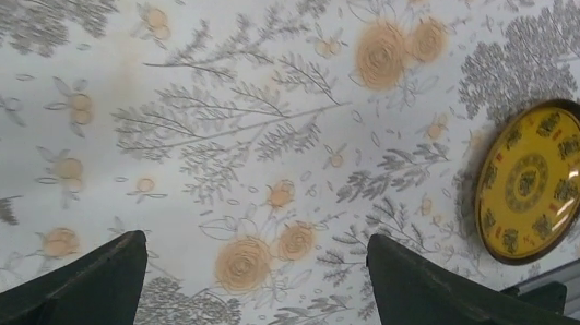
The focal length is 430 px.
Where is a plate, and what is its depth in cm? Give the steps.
Position in the image: (536, 175)
Edge pixels: (496, 259), (574, 103)
Span in pixels = √((574 - 496)² + (259 - 103)²) = 174 px
Physical span ≈ 15.0 cm
Depth = focal length · physical span / span in pixels = 430 · 15.0 / 174 = 37.1 cm
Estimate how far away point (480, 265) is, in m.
0.40
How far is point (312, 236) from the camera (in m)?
0.31
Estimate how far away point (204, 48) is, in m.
0.24
